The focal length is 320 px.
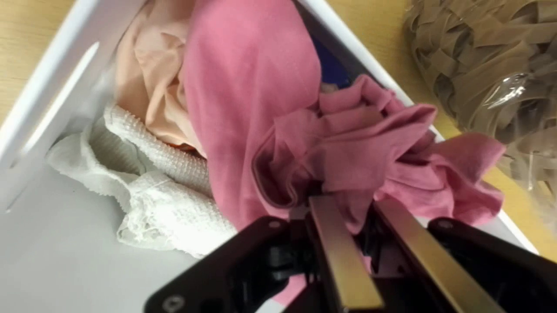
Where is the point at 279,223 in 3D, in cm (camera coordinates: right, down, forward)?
(0.0, 2.4, 11.8)

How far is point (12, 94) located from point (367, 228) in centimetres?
32.5

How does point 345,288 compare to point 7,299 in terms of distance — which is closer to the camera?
point 345,288

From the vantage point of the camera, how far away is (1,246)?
0.818 feet

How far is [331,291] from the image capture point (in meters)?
0.081

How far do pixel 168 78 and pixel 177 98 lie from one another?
0.018 meters

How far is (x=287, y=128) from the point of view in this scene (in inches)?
5.49

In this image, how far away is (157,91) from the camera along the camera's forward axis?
0.269 metres

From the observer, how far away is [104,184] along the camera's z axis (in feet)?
0.964

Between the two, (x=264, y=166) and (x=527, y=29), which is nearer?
(x=264, y=166)

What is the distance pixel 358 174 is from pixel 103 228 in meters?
0.277

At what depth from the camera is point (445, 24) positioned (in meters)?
0.283

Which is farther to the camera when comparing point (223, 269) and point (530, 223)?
point (530, 223)

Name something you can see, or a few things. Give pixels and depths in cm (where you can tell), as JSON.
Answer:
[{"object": "white cloth", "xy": [170, 209], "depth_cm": 27.9}, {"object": "pink cloth", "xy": [248, 78]}, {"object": "peach cloth", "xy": [159, 74], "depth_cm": 26.5}]

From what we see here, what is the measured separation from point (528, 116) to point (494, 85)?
0.035 m

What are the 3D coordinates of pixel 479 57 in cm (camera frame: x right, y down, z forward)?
(16.8, -8.6, 27.0)

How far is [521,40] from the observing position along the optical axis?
0.249 meters

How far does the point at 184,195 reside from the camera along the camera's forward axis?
276mm
